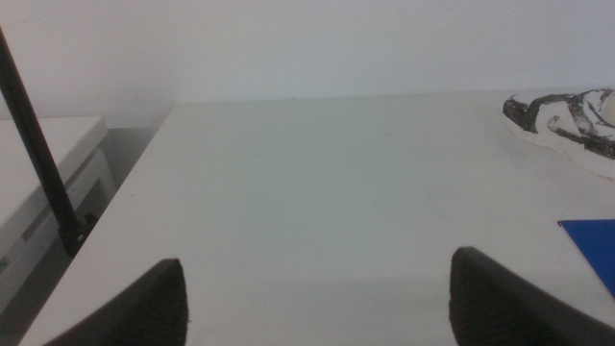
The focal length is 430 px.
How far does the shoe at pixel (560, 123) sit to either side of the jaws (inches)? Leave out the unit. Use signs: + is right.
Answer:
10.1
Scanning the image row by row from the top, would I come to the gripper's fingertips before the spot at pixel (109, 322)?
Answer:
yes
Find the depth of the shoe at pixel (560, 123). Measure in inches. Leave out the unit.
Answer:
17.7
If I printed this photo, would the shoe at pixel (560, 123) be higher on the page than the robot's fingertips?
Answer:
yes
